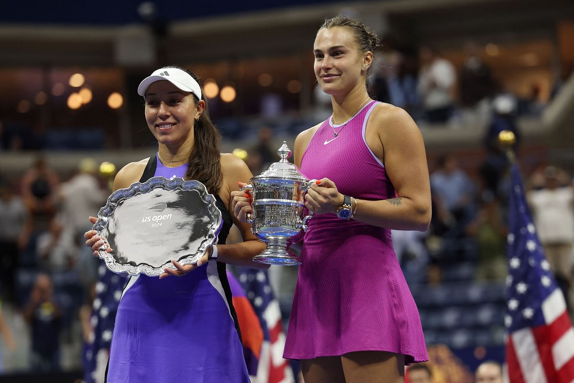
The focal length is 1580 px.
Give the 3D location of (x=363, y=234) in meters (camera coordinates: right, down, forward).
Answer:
(0.26, 0.15, 5.42)

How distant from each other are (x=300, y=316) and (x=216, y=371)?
1.18ft

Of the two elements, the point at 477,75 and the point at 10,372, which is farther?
the point at 477,75

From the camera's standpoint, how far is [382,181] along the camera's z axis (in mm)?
5504

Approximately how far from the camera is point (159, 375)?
5.48 metres

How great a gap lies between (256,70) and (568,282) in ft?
72.4

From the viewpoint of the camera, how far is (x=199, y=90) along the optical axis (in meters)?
5.98

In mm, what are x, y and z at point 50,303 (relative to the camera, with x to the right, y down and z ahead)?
(-2657, 1260, 17781)

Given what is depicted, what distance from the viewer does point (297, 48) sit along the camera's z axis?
3491cm

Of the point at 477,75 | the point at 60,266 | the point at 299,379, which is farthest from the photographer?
the point at 477,75

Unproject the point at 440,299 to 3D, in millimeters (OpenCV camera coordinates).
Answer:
(1773, 1244, 18250)

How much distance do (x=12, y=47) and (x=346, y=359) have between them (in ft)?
99.9

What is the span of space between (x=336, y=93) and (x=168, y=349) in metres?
1.09

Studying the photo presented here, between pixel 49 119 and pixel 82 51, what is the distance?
2.57 meters

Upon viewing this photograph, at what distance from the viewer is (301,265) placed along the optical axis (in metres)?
5.72

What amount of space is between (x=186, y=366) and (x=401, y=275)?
0.81m

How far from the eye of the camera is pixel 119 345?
18.3ft

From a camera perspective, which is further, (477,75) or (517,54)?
(517,54)

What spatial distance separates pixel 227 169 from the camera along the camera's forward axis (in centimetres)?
595

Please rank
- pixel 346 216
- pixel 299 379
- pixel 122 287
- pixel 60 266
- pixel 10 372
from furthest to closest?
pixel 60 266
pixel 10 372
pixel 299 379
pixel 122 287
pixel 346 216

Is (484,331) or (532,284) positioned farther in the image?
(484,331)

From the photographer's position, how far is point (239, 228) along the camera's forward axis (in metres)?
6.05

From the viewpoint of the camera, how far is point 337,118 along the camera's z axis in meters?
5.82
